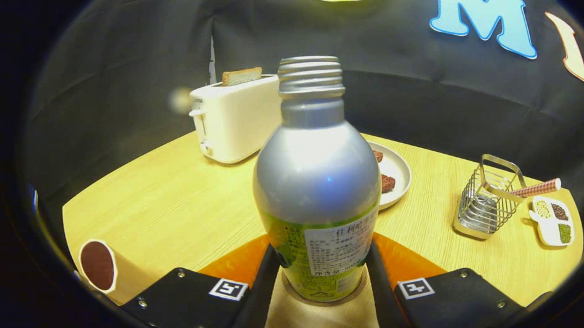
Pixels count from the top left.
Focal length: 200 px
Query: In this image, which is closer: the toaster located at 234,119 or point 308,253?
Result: point 308,253
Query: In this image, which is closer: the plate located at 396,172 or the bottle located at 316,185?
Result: bottle
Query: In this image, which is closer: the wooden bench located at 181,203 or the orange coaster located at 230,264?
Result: orange coaster
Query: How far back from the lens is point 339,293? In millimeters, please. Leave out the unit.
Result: 121
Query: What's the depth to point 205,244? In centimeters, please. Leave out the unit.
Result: 23.6
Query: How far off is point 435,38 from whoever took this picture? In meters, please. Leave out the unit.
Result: 0.308
